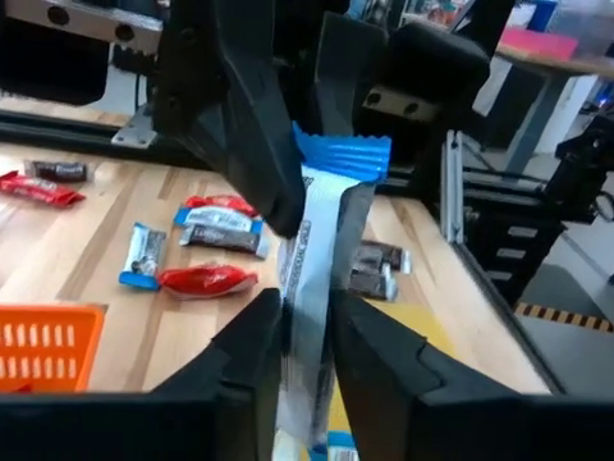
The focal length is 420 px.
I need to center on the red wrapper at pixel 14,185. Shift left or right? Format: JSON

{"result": "left"}

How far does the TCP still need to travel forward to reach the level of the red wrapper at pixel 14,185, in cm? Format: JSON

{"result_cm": 34.0}

